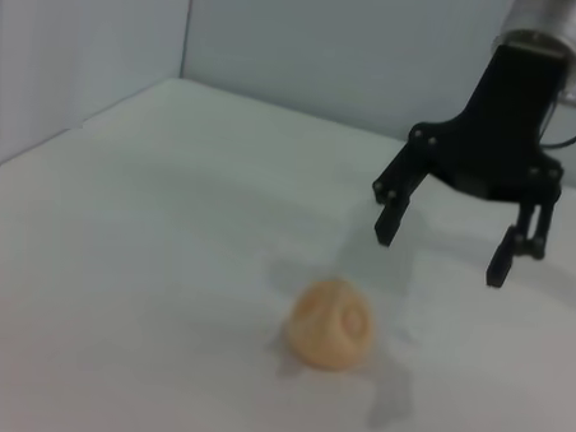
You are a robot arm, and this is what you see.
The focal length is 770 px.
relative depth the spot at pixel 187,112 wrt the spot at pixel 66,54 (millimeters):
180
relative depth the spot at pixel 361,172 wrt the spot at pixel 442,282 (millimeters):
179
the spot at pixel 296,161 depth (from camera) (millimeters):
847
real distance the spot at pixel 442,282 to the spot at pixel 296,161 (millimeters):
238
the spot at pixel 361,172 to the spot at pixel 66,54 straight line (millimeters):
337
depth reading for the spot at pixel 348,9 (millimeters):
916
